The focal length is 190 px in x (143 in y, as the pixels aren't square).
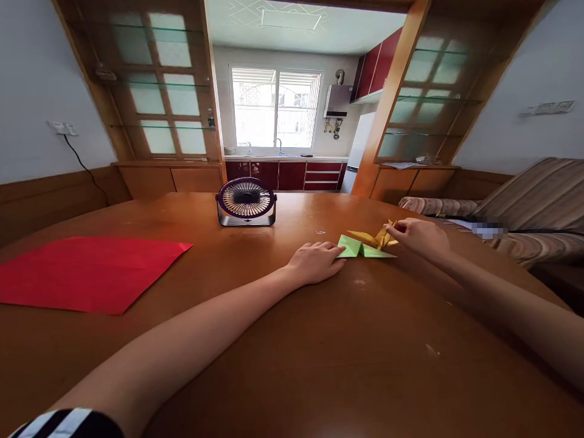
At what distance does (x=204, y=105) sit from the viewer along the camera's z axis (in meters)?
1.569

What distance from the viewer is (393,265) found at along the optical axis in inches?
15.85

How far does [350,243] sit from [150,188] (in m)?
1.825

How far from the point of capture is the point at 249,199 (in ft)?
1.747

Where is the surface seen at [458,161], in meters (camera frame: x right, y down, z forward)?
(1.694, -0.784, 2.177)

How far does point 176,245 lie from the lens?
0.406 metres

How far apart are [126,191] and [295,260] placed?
205.7 centimetres

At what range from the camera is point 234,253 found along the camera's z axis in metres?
0.404

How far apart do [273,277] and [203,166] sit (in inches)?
70.53

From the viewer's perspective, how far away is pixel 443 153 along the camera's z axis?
2243 millimetres

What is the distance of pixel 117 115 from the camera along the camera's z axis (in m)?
1.480

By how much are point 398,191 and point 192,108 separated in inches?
84.44

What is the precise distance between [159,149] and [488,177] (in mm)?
2883

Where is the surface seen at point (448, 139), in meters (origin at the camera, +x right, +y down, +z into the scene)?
(1.575, -1.083, 2.146)

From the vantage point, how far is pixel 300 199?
3.966 m

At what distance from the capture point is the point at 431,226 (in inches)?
14.61

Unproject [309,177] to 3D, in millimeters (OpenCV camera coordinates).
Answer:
(307, -981, 3513)
